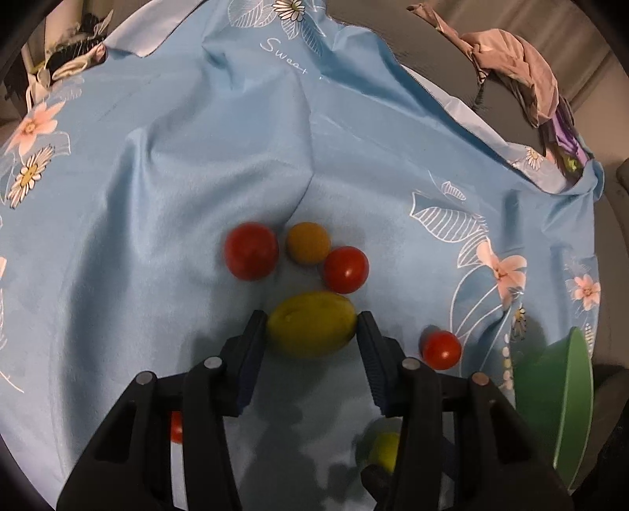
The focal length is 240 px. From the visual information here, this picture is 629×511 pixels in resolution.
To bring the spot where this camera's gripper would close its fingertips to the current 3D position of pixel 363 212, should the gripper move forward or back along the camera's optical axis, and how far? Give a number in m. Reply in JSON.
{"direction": "forward", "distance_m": 0.023}

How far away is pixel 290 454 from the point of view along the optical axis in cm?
9.3

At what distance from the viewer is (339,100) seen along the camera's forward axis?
0.872 feet

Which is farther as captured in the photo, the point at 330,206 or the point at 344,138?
the point at 344,138

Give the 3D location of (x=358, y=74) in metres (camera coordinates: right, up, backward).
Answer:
(0.066, 0.282, -0.290)

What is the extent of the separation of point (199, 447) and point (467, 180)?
37.2 centimetres

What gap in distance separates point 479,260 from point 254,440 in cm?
20.8

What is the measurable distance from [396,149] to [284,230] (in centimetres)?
18.5

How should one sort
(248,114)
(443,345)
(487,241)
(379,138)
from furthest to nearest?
(379,138), (487,241), (248,114), (443,345)

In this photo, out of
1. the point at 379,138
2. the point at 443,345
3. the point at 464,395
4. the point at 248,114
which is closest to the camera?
the point at 464,395

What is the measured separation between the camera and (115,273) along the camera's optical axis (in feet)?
0.311

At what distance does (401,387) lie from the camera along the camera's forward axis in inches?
2.63

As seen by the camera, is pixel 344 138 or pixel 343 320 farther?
pixel 344 138

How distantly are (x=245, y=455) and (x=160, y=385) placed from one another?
2.38 inches

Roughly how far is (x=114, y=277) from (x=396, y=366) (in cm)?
13.8

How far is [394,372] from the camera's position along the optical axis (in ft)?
0.236

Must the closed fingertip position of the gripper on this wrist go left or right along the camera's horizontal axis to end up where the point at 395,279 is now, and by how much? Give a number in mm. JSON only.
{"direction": "right", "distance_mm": 56}

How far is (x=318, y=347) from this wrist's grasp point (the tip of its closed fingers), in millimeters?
28

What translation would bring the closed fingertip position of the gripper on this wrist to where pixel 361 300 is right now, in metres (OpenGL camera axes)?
(0.029, 0.008, -0.017)

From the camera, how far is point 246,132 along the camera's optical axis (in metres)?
0.146

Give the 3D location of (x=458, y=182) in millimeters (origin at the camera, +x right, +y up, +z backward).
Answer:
(187, 99, -265)

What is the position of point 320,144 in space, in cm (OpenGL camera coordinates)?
(0.4, 9.5, -18.7)

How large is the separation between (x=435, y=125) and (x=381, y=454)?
471 millimetres

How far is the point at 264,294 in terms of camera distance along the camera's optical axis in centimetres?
13.0

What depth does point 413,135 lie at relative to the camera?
0.292 metres

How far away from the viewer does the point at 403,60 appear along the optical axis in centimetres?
28.1

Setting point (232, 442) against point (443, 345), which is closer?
point (232, 442)
